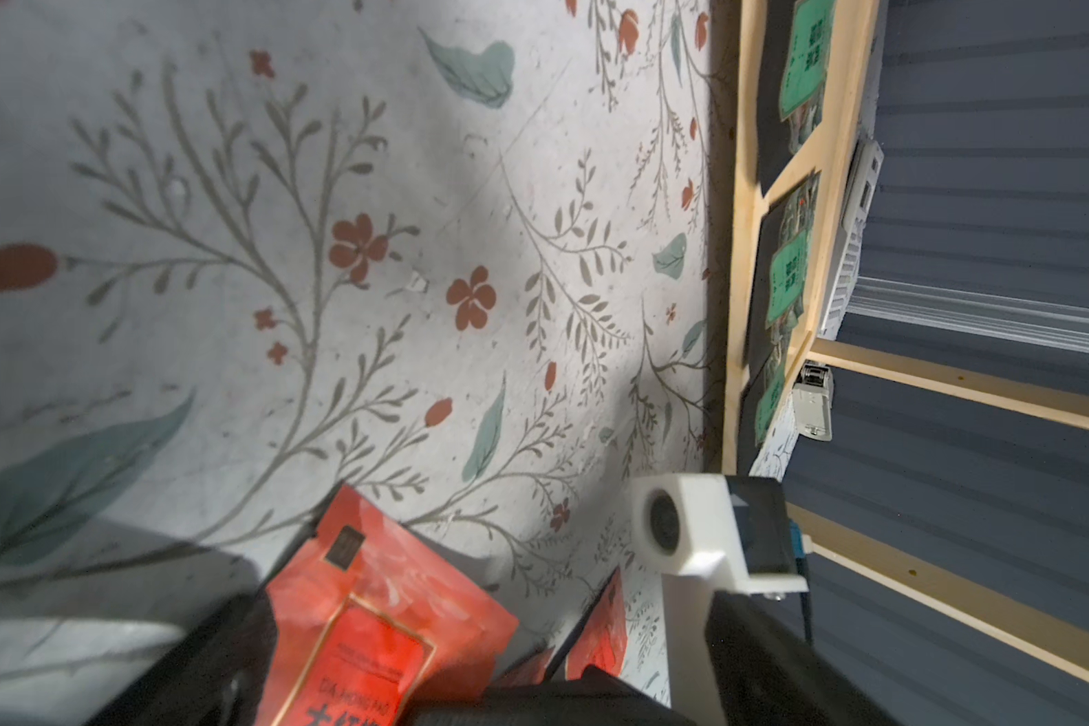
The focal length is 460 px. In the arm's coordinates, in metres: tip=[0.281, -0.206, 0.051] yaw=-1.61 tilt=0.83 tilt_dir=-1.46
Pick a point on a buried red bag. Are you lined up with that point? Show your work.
Buried red bag: pixel (391, 628)
Going straight down, the gripper lands at: (382, 532)
Error right in the picture ≈ -0.002 m
Error up in the picture ≈ -0.027 m
Picture right, in the arm's axes = (cos(yaw), sin(yaw)) = (cos(-1.61), sin(-1.61)) = (-0.039, -0.999)
Picture up, in the arm's axes = (-sin(yaw), cos(yaw)) = (0.999, -0.039)
Move = error right × picture right + error up × picture up = -0.002 × (-0.039, -0.999) + (-0.027) × (0.999, -0.039) = (-0.027, 0.003) m
New position = tip + move = (0.281, -0.206) + (-0.027, 0.003) = (0.254, -0.203) m
Distance to move = √((-0.027)² + 0.003²) = 0.027 m
Lined up (within 0.02 m)? 0.027 ≥ 0.02, so no
